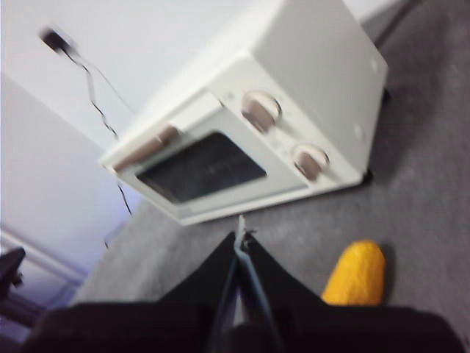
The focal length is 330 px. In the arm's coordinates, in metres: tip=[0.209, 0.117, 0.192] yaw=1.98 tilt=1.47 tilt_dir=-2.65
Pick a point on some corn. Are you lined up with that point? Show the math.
Corn: pixel (357, 276)
Going straight down, the gripper lands: below the image
Offset right in the image ~ 0.000 m
Offset up in the image ~ 0.095 m
Image right, in the arm's axes = (cos(yaw), sin(yaw)) = (cos(1.98), sin(1.98)) = (-0.398, 0.917)
Image up, in the arm's axes = (-sin(yaw), cos(yaw)) = (-0.917, -0.398)
Move = offset right * image right + offset up * image up = 0.000 * (-0.398, 0.917) + 0.095 * (-0.917, -0.398) = (-0.087, -0.038) m
New position = tip + move = (0.209, 0.117) + (-0.087, -0.038) = (0.122, 0.079) m
Distance to move = sqrt((-0.087)**2 + (-0.038)**2) = 0.095 m
Lined up (within 0.02 m)? 0.095 >= 0.02, so no
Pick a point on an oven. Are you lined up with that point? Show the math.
Oven: pixel (250, 117)
Going straight down, the gripper lands: below the image
Offset right in the image ~ 0.001 m
Offset up in the image ~ 0.181 m
Image right, in the arm's axes = (cos(yaw), sin(yaw)) = (cos(1.98), sin(1.98)) = (-0.398, 0.917)
Image up, in the arm's axes = (-sin(yaw), cos(yaw)) = (-0.917, -0.398)
Move = offset right * image right + offset up * image up = 0.001 * (-0.398, 0.917) + 0.181 * (-0.917, -0.398) = (-0.166, -0.071) m
New position = tip + move = (0.209, 0.117) + (-0.166, -0.071) = (0.043, 0.046) m
Distance to move = sqrt((-0.166)**2 + (-0.071)**2) = 0.181 m
Lined up (within 0.02 m)? 0.181 >= 0.02, so no
